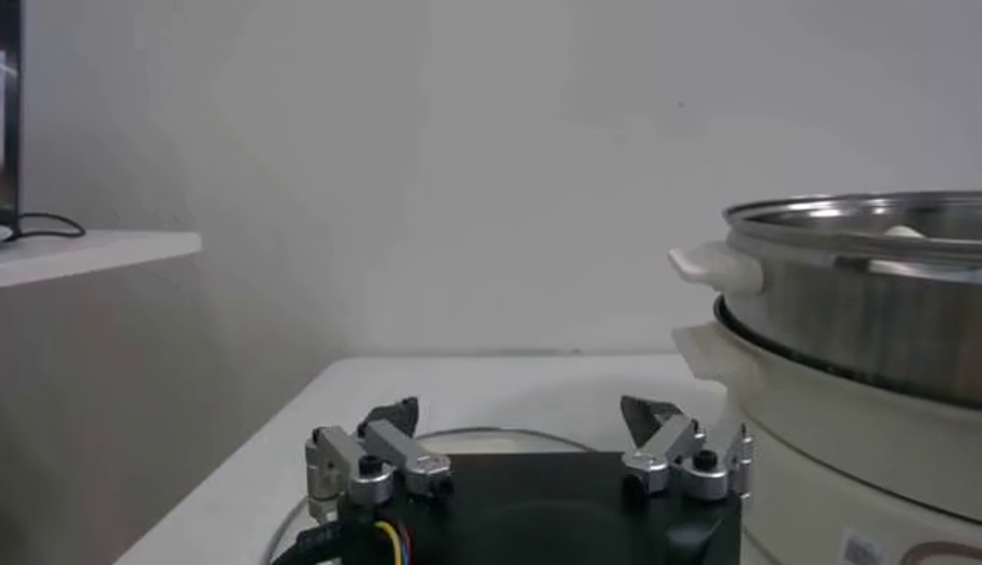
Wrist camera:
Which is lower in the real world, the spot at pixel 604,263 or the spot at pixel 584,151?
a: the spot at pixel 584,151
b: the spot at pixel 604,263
b: the spot at pixel 604,263
